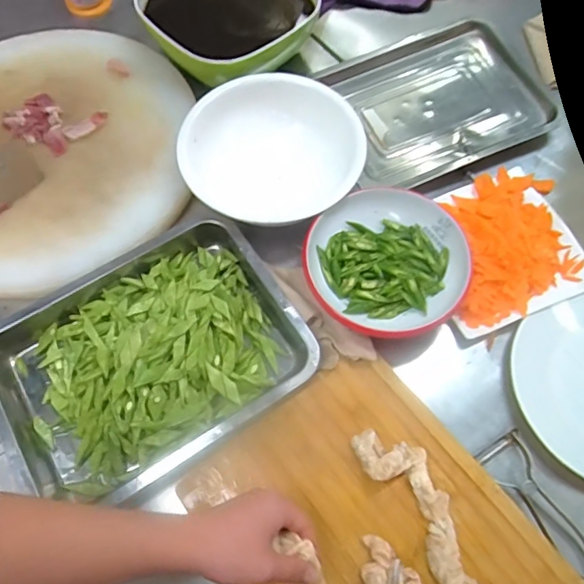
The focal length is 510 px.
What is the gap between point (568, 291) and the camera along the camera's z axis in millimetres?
648

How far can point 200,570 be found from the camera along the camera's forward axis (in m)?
0.384

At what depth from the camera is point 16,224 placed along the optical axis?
0.683 m

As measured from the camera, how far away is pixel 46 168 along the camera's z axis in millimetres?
728

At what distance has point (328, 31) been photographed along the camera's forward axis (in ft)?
2.756

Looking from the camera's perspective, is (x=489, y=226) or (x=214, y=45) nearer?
(x=489, y=226)

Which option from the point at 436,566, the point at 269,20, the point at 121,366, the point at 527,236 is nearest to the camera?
the point at 436,566

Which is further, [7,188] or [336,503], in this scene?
[7,188]

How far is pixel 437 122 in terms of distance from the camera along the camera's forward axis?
77.8 centimetres

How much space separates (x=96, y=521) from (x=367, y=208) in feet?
1.546

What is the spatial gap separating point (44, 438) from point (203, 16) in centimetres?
69.2

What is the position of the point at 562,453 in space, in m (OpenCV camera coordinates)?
(0.305, 0.182, 0.575)

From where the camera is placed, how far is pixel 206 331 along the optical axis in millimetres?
604

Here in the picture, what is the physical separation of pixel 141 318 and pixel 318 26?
0.614 m

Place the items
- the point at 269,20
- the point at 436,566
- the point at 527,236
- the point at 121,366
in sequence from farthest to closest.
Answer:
1. the point at 269,20
2. the point at 527,236
3. the point at 121,366
4. the point at 436,566

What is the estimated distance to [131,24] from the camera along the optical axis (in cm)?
85.2

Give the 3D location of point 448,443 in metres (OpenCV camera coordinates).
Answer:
(0.175, 0.169, 0.569)

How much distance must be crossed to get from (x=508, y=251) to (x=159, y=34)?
1.893 feet

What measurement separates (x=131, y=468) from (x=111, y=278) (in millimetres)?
235

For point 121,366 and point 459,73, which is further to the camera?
point 459,73

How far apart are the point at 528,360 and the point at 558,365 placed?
0.035m

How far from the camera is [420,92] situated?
799 mm

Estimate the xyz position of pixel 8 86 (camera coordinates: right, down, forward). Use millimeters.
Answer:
(-441, -319, 792)
